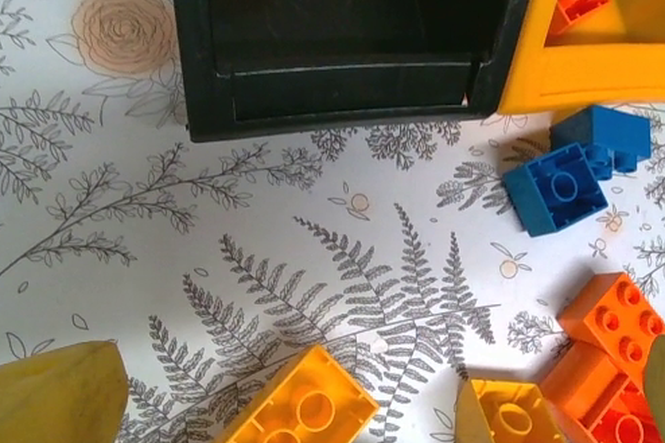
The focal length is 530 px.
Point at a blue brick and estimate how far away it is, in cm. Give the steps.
Location: (553, 190)
Endpoints: (516, 209), (592, 174)
Apparent size = sqrt((592 - 516)**2 + (209 - 174)**2) = 84 px
Actual size ~ 3.6 cm
Distance from the camera = focal length * actual size / apparent size = 530 * 3.6 / 84 = 22.7 cm
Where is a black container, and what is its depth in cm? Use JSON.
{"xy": [333, 45], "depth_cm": 23.1}
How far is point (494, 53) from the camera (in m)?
0.20
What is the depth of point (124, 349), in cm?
18.2
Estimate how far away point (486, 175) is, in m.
0.24
